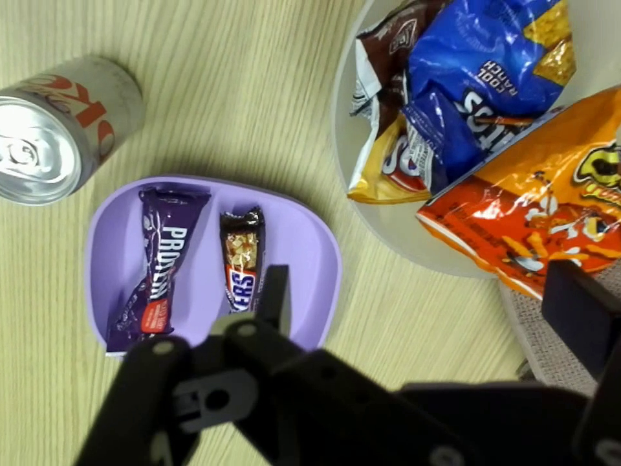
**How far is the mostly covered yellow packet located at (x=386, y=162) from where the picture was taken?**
Looks like 10.5 inches.

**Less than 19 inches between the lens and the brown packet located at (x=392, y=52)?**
Yes.

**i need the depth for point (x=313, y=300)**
That's 15.7 inches.

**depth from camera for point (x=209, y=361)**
It's about 4.5 inches away.

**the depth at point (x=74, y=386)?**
Close to 17.7 inches.

